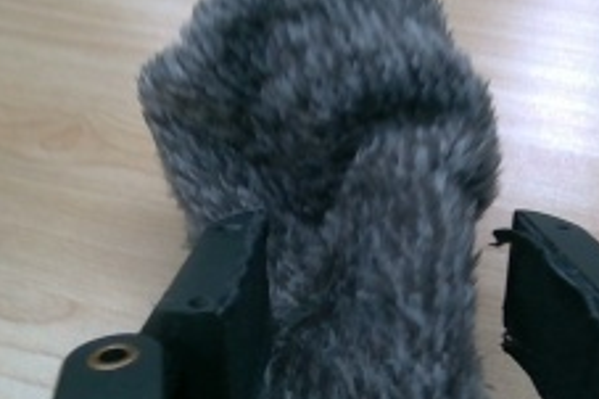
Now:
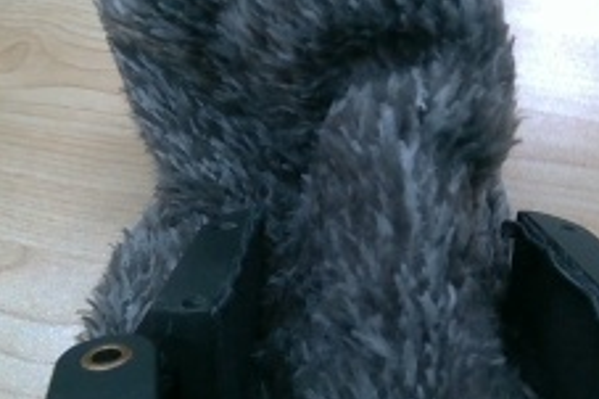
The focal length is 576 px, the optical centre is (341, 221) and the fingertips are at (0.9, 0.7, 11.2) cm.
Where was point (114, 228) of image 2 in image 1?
[151, 290]
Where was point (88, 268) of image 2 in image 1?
[126, 322]
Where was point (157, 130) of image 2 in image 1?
[191, 188]
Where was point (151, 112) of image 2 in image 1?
[187, 172]
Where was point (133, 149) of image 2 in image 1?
[168, 223]
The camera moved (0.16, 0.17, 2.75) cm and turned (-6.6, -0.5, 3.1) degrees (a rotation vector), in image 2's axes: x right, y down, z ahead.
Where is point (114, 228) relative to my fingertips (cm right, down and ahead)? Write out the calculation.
Same point in image 1: (151, 290)
Lens distortion: small
Without the rotation = (151, 290) rotated by (6.6, 0.5, -3.1) degrees = (160, 233)
Disparity in x = 160 − 114 = 46 px
Pixels from centre = 160 − 341 = -181 px
Depth = (focal length × move right − pixels from centre × move ahead) / disparity = (576 × 0.16 − (-181) × 2.75) / 46 = (92.16 − (-497.75)) / 46 = 589.91 / 46 = 12.8 cm
Right of the camera = (x − centre x) × depth / focal length = (114 − 341) × 12.8 / 576 = -5.0 cm
Down from the camera = (y − centre y) × depth / focal length = (228 − 221) × 12.8 / 576 = 0.2 cm
From the fingertips = (right, down, depth) − fingertips = (-5.0, 0.2, 12.8) − (0.9, 0.7, 11.2) = (-5.9, -0.5, 1.6) cm
If I closed now, would that point be between the fingertips? no
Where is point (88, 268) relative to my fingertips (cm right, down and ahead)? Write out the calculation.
Same point in image 1: (126, 322)
Lens distortion: small
Without the rotation = (126, 322) rotated by (6.6, 0.5, -3.1) degrees = (139, 266)
Disparity in x = 139 − 88 = 51 px
Pixels from centre = 139 − 341 = -202 px
Depth = (focal length × move right − pixels from centre × move ahead) / disparity = (576 × 0.16 − (-202) × 2.75) / 51 = (92.16 − (-555.5)) / 51 = 647.66 / 51 = 12.7 cm
Right of the camera = (x − centre x) × depth / focal length = (88 − 341) × 12.7 / 576 = -5.6 cm
Down from the camera = (y − centre y) × depth / focal length = (268 − 221) × 12.7 / 576 = 1.0 cm
From the fingertips = (right, down, depth) − fingertips = (-5.6, 1.0, 12.7) − (0.9, 0.7, 11.2) = (-6.5, 0.3, 1.5) cm
If I closed now, would that point be between the fingertips? no
